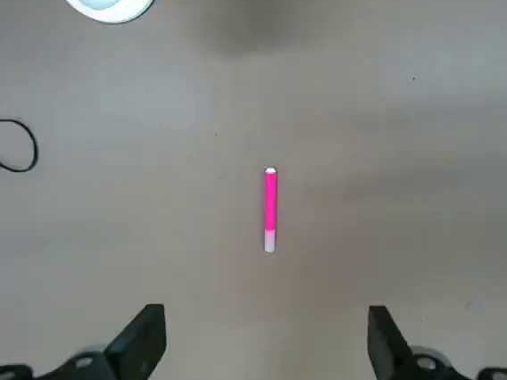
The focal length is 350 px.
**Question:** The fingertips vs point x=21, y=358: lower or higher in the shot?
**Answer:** Higher

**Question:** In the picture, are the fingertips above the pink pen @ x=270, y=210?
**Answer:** No

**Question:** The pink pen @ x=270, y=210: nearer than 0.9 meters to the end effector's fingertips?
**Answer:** Yes

